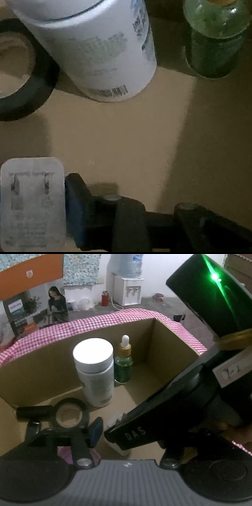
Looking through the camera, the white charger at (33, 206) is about 12.4 cm away.
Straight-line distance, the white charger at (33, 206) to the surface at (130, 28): 8.1 cm.
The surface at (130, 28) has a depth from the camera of 14.2 cm.
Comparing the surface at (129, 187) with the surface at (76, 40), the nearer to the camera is the surface at (76, 40).
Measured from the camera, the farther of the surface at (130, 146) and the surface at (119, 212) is the surface at (130, 146).
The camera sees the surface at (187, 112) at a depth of 19.7 cm.
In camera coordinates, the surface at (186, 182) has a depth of 18.8 cm.
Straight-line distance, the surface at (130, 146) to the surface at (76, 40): 8.2 cm.
